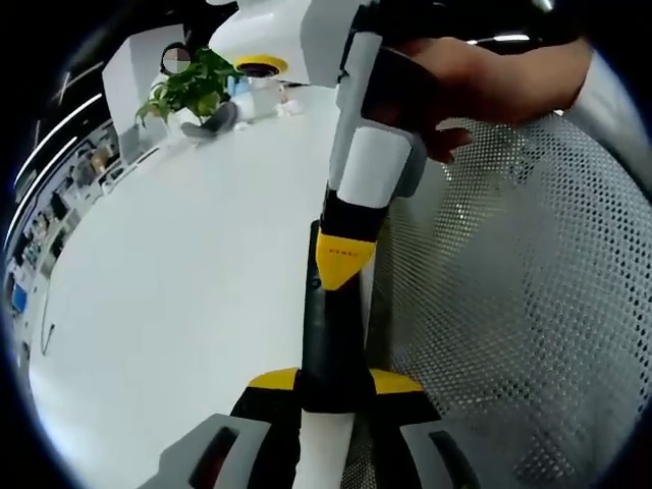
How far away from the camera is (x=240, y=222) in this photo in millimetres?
212

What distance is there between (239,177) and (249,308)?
0.216 meters

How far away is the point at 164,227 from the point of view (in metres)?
0.225

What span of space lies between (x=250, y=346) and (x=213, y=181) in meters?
0.272

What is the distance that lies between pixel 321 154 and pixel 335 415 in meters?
0.321

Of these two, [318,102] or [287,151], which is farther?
[318,102]

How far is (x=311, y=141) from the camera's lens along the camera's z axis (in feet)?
1.111

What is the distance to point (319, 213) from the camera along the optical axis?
0.210m

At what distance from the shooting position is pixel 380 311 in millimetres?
147

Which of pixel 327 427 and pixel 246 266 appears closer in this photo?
pixel 327 427

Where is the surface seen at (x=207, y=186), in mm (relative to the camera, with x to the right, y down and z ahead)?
(-202, -118, 274)

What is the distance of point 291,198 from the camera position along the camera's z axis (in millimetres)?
230

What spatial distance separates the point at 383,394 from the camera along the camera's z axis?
7.5 centimetres

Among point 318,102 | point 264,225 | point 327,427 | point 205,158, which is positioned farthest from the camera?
point 318,102

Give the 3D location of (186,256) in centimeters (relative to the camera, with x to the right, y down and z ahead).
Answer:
(-16.0, -0.7, 18.8)

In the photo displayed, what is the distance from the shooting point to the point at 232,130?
1.521 ft

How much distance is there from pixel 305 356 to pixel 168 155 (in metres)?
0.741

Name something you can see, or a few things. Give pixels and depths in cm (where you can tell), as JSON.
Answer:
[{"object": "white table", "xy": [183, 286], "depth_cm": 16.5}, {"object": "long black remote control", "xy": [332, 327], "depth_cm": 11.5}, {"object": "potted green plant", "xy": [194, 91]}]
